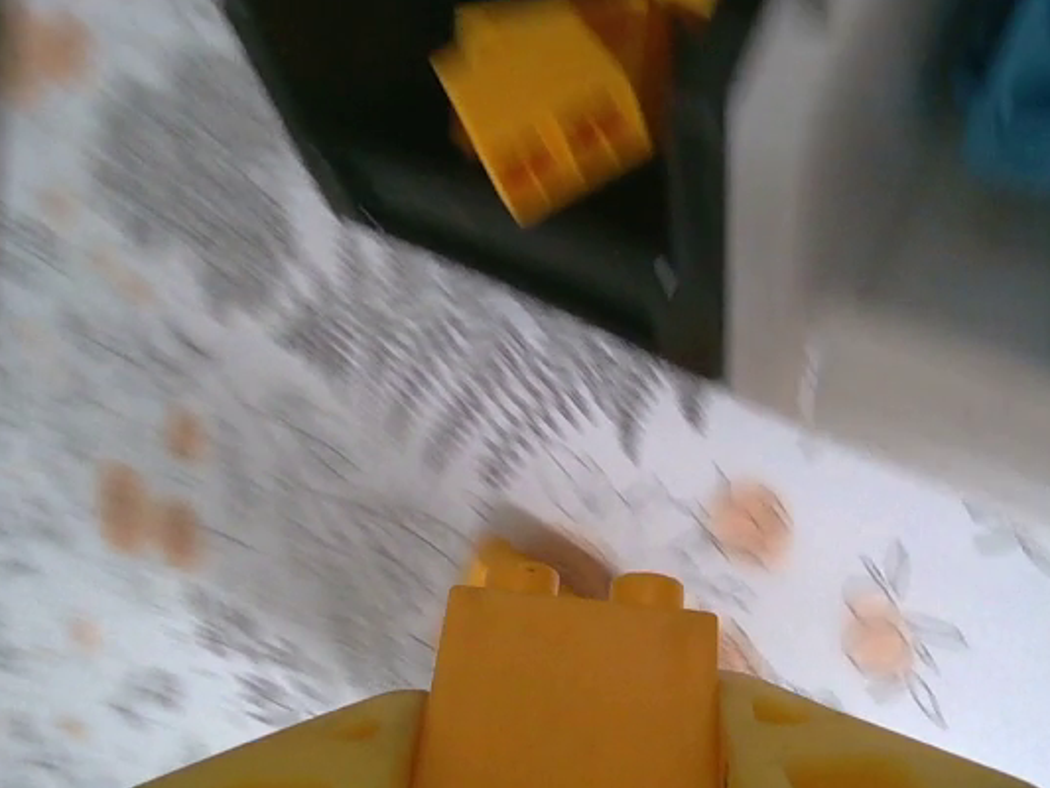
Work out how far the black bin located at (341, 32) is from the camera's viewpoint. -> 17.5 cm
Work out how far the yellow lego located at (544, 101) is from the camera's viewpoint. -> 15.1 cm
Work out how far the fern-printed table cover located at (255, 416) is from the camera's viewpoint. -> 27.4 cm
Is the yellow lego located at (544, 101) small enough across to fit a 1.8 cm opening? (yes/no) -> no
